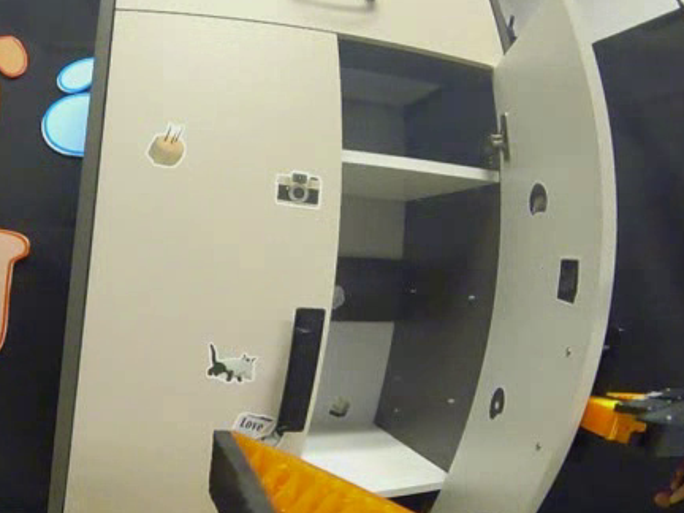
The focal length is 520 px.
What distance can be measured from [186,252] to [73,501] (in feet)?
1.162

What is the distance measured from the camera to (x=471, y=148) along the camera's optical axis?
734 mm

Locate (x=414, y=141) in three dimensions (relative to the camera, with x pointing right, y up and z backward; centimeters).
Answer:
(13.9, 21.6, -88.0)

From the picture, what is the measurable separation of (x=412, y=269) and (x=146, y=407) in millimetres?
532

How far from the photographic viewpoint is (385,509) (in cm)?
11.8

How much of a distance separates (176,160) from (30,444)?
82.7cm

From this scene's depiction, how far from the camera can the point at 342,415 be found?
2.956ft

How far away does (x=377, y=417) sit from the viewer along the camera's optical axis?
90.1 centimetres

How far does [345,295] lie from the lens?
88.5 cm

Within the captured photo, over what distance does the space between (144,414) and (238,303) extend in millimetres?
166

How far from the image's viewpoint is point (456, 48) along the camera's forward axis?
25.37 inches

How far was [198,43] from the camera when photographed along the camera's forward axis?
50.0cm

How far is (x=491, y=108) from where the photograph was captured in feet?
2.234

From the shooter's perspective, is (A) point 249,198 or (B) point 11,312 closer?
(A) point 249,198

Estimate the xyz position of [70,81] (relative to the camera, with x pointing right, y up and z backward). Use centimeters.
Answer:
(-52.7, 41.3, -86.3)

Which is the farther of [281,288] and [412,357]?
[412,357]

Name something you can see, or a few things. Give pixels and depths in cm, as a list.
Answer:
- black handle (301,368): 52.2 cm

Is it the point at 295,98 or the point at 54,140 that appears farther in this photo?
the point at 54,140
